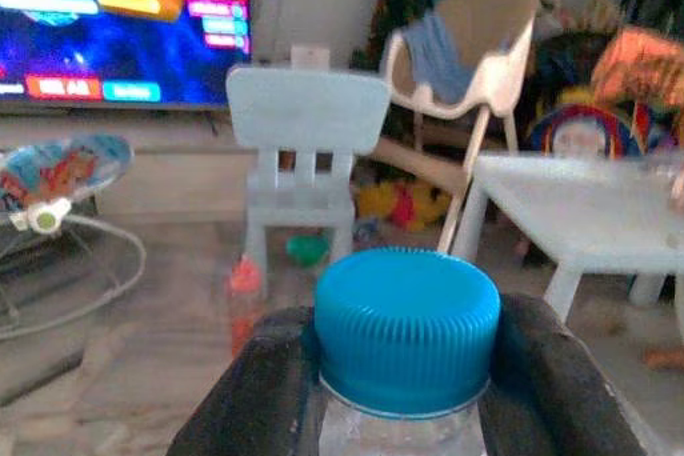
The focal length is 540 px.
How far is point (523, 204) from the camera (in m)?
1.137
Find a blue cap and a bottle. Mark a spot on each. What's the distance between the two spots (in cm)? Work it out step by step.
Blue cap: at (406, 318), depth ≈ 7.7 cm
Bottle: at (246, 302), depth ≈ 119.0 cm
Difference in the image plane ≈ 26.2 cm
Depth difference = 119.0 - 7.7 = 111.3 cm
Straight-line distance = √(difference in the image plane² + depth difference²) = √(26.2² + 111.3²) = 114.3 cm
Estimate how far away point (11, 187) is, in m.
1.395
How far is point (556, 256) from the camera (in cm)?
101.8
